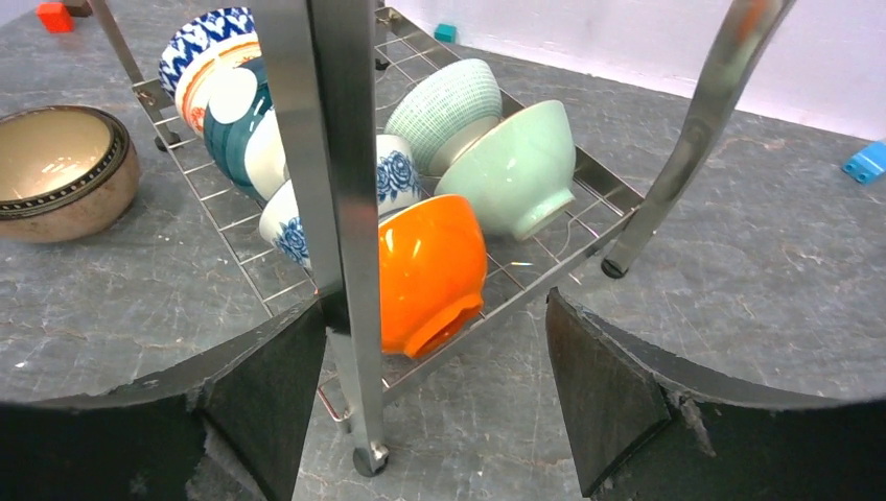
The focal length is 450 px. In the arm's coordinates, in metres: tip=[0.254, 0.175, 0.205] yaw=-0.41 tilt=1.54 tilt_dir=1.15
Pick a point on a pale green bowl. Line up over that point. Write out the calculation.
Pale green bowl: at (509, 174)
Spot straight below the gripper: (421, 452)
Error right in the picture ≈ 0.052 m
Error up in the picture ≈ 0.144 m
Picture right, in the arm's axes = (cos(yaw), sin(yaw)) = (cos(-0.41), sin(-0.41)) = (0.917, -0.399)
Picture up, in the arm's axes = (-sin(yaw), cos(yaw)) = (0.399, 0.917)
Move = error right × picture right + error up × picture up = 0.052 × (0.917, -0.399) + 0.144 × (0.399, 0.917) = (0.105, 0.111) m
New position = tip + move = (0.254, 0.175) + (0.105, 0.111) = (0.359, 0.286) m
Distance to move = √(0.105² + 0.111²) = 0.153 m
Lined up already (within 0.02 m)? 0.153 ≥ 0.02, so no
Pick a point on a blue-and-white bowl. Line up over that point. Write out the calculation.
Blue-and-white bowl: at (223, 23)
Spot straight below the gripper: (421, 452)
Error right in the picture ≈ -0.162 m
Error up in the picture ≈ 0.272 m
Picture right, in the arm's axes = (cos(yaw), sin(yaw)) = (cos(-0.41), sin(-0.41)) = (0.917, -0.399)
Picture up, in the arm's axes = (-sin(yaw), cos(yaw)) = (0.399, 0.917)
Move = error right × picture right + error up × picture up = -0.162 × (0.917, -0.399) + 0.272 × (0.399, 0.917) = (-0.040, 0.314) m
New position = tip + move = (0.254, 0.175) + (-0.040, 0.314) = (0.214, 0.489) m
Distance to move = √((-0.040)² + 0.314²) = 0.317 m
Lined up already (within 0.02 m)? 0.317 ≥ 0.02, so no
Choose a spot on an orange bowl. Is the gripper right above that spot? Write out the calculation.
Orange bowl: at (432, 247)
Spot straight below the gripper: (421, 452)
Error right in the picture ≈ 0.001 m
Error up in the picture ≈ 0.068 m
Picture right, in the arm's axes = (cos(yaw), sin(yaw)) = (cos(-0.41), sin(-0.41)) = (0.917, -0.399)
Picture up, in the arm's axes = (-sin(yaw), cos(yaw)) = (0.399, 0.917)
Move = error right × picture right + error up × picture up = 0.001 × (0.917, -0.399) + 0.068 × (0.399, 0.917) = (0.028, 0.062) m
New position = tip + move = (0.254, 0.175) + (0.028, 0.062) = (0.282, 0.237) m
Distance to move = √(0.028² + 0.062²) = 0.068 m
Lined up (within 0.02 m)? 0.068 ≥ 0.02, so no
